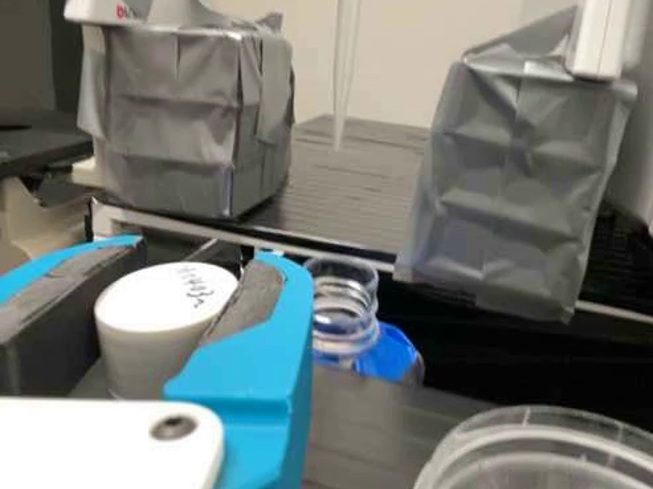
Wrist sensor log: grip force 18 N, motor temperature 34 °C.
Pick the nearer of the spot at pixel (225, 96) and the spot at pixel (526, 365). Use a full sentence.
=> In the depth comparison of the spot at pixel (225, 96) and the spot at pixel (526, 365), the closer one is the spot at pixel (225, 96).
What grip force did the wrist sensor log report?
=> The log reported a grip force of 18 N.
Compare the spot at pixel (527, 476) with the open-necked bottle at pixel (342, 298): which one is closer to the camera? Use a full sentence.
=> Of the spot at pixel (527, 476) and the open-necked bottle at pixel (342, 298), the camera is closer to the spot at pixel (527, 476).
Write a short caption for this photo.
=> A blue gripper holds a white cylindrical object near clear open containers and two blocky shapes covered in grey tape.
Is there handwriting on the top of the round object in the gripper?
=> Yes, there is.
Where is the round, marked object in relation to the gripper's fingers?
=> It is between the two fingers of the gripper.
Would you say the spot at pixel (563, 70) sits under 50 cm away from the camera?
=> Yes
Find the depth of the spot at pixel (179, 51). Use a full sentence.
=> From the lens, the spot at pixel (179, 51) is about 34.4 cm away.
